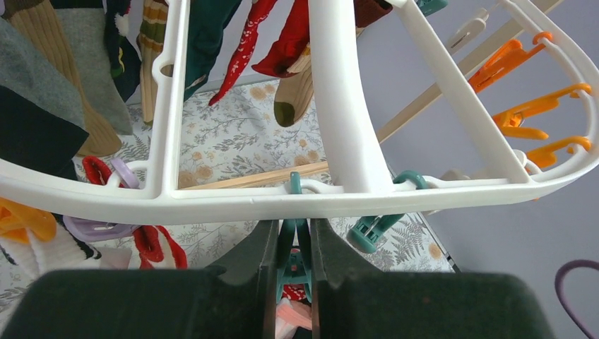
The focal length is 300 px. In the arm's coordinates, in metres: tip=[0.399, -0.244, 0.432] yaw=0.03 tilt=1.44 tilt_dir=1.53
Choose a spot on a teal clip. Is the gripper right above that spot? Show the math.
Teal clip: pixel (294, 263)
Where the gripper would land: (296, 210)
Gap right in the picture ≈ -0.007 m
Gap up in the picture ≈ -0.030 m
Picture right, in the arm's axes = (cos(yaw), sin(yaw)) = (cos(0.03), sin(0.03)) = (1.000, 0.030)
Picture up, in the arm's axes = (-sin(yaw), cos(yaw)) = (-0.030, 1.000)
Move = gap right × picture right + gap up × picture up = -0.007 × (1.000, 0.030) + (-0.030) × (-0.030, 1.000) = (-0.006, -0.030) m
Target = tip + move = (0.399, -0.244) + (-0.006, -0.030) = (0.393, -0.274) m
Length of the move = √((-0.006)² + (-0.030)²) = 0.031 m
Lined up (within 0.02 m)? 0.031 ≥ 0.02, so no
